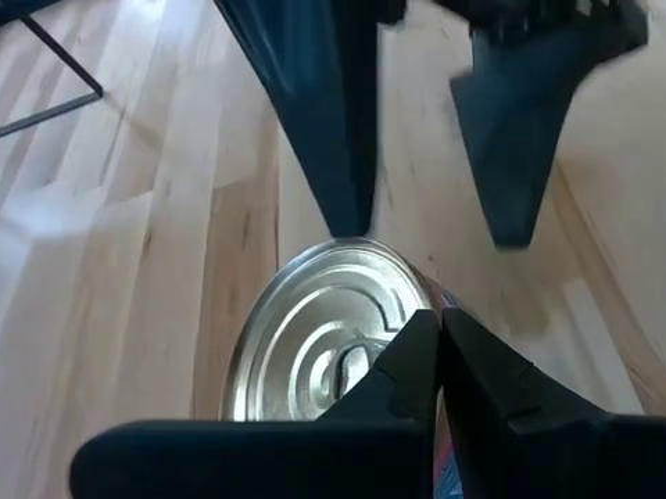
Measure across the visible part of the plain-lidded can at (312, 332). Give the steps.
Real size ≈ 6.9 cm
Edge pixels: (222, 407), (401, 258)
Size in the image = √((401 − 222)² + (407 − 258)²) = 233 px
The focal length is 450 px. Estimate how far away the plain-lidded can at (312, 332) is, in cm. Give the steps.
Distance from the camera = focal length × real size / size in the image = 450 × 6.9 / 233 = 13.3 cm
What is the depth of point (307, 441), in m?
0.035
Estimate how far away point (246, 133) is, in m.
0.287
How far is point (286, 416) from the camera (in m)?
0.126
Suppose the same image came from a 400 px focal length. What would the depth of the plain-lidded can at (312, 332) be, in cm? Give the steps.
Distance from the camera = focal length × real size / size in the image = 400 × 6.9 / 233 = 11.8 cm
